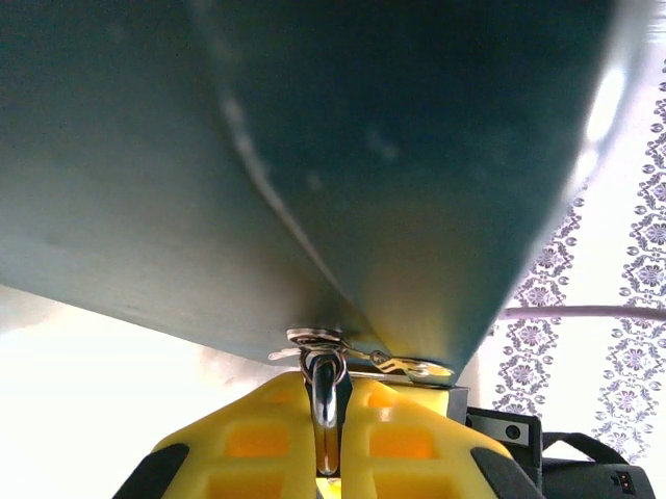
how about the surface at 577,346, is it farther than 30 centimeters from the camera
yes
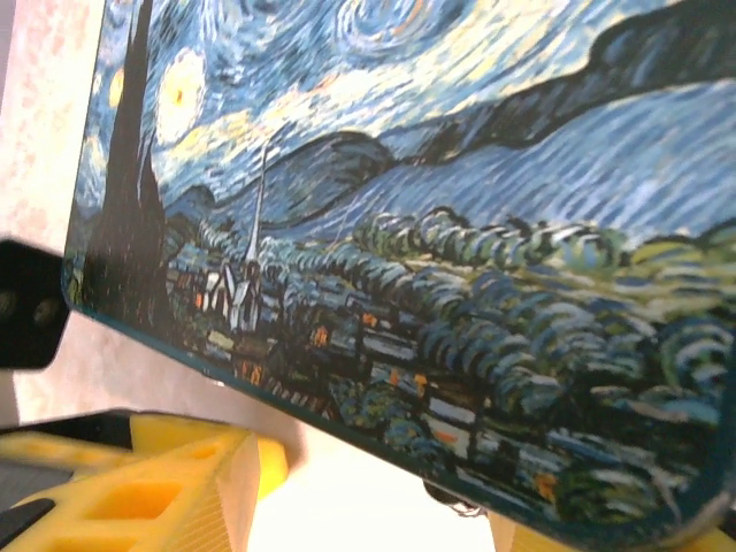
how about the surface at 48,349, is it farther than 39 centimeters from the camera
no
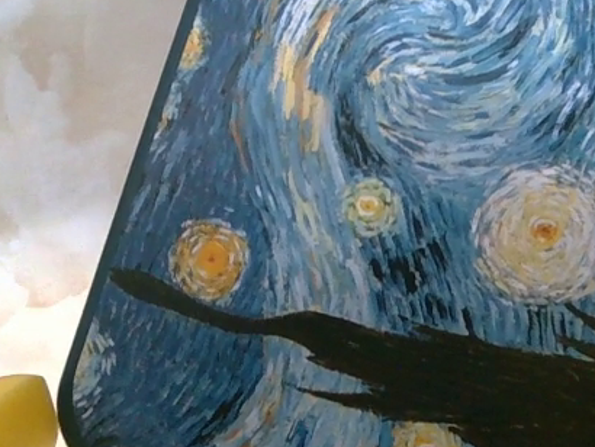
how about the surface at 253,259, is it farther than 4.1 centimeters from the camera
yes
